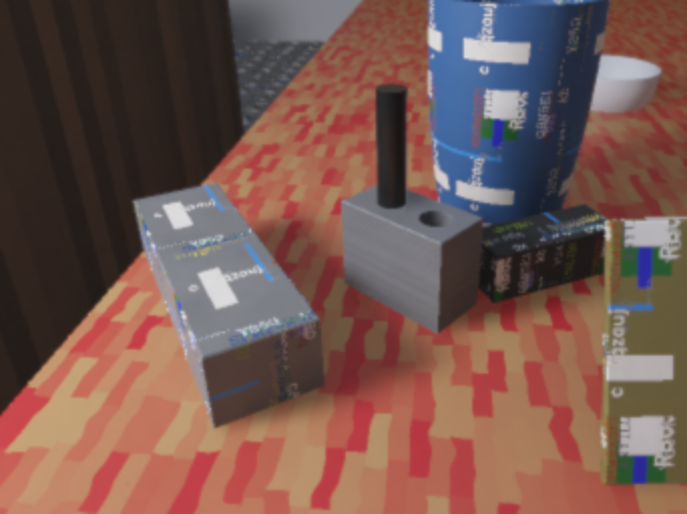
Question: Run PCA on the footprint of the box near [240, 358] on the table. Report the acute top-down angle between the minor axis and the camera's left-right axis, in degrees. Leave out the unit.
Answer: 25

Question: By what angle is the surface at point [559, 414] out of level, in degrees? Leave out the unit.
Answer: 0

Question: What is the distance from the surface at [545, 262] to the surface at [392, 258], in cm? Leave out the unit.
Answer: 8.3

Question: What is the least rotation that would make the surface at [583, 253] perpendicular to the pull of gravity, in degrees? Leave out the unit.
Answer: 90

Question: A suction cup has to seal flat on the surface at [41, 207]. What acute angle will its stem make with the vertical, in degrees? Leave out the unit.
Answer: 90

